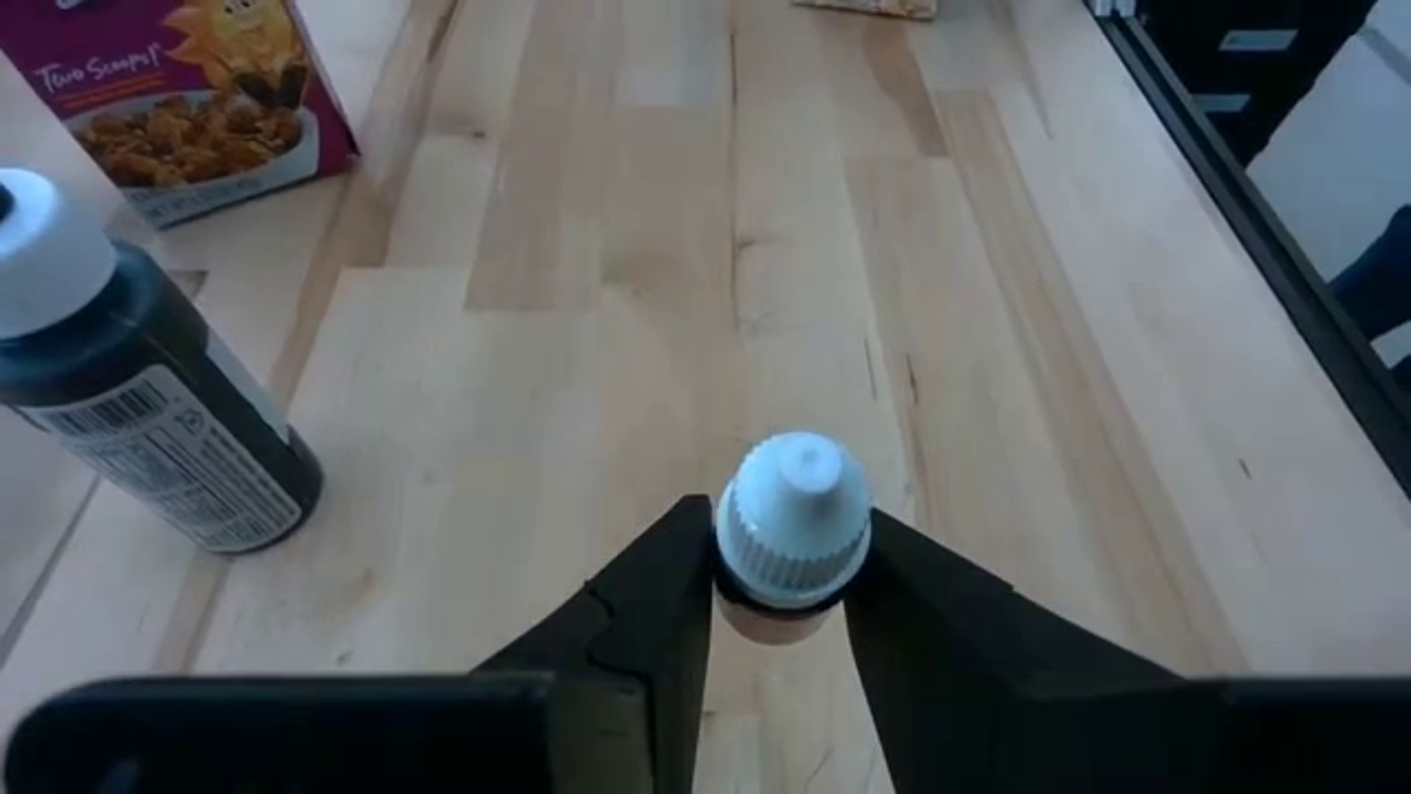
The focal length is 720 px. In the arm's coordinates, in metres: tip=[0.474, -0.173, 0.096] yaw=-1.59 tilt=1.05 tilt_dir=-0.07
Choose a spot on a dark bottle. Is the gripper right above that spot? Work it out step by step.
Dark bottle: at (144, 378)
Where the gripper would land: (733, 688)
Error right in the picture ≈ -0.116 m
Error up in the picture ≈ 0.033 m
Picture right, in the arm's axes = (cos(yaw), sin(yaw)) = (cos(-1.59), sin(-1.59)) = (-0.019, -1.000)
Picture up, in the arm's axes = (-sin(yaw), cos(yaw)) = (1.000, -0.019)
Move = error right × picture right + error up × picture up = -0.116 × (-0.019, -1.000) + 0.033 × (1.000, -0.019) = (0.035, 0.115) m
Target = tip + move = (0.474, -0.173) + (0.035, 0.115) = (0.509, -0.058) m
Length of the move = √(0.035² + 0.115²) = 0.120 m
Lined up (within 0.02 m)? 0.120 ≥ 0.02, so no
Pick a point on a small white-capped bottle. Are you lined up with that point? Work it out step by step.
Small white-capped bottle: at (792, 523)
Where the gripper would land: (733, 688)
Error right in the picture ≈ -0.004 m
Error up in the picture ≈ -0.015 m, after correcting for the viewing angle (in raw pixels, the point is above the landing spot)
Picture right, in the arm's axes = (cos(yaw), sin(yaw)) = (cos(-1.59), sin(-1.59)) = (-0.019, -1.000)
Picture up, in the arm's axes = (-sin(yaw), cos(yaw)) = (1.000, -0.019)
Move = error right × picture right + error up × picture up = -0.004 × (-0.019, -1.000) + (-0.015) × (1.000, -0.019) = (-0.015, 0.004) m
Target = tip + move = (0.474, -0.173) + (-0.015, 0.004) = (0.459, -0.169) m
Length of the move = √((-0.015)² + 0.004²) = 0.016 m
Lined up (within 0.02 m)? 0.016 < 0.02, so yes
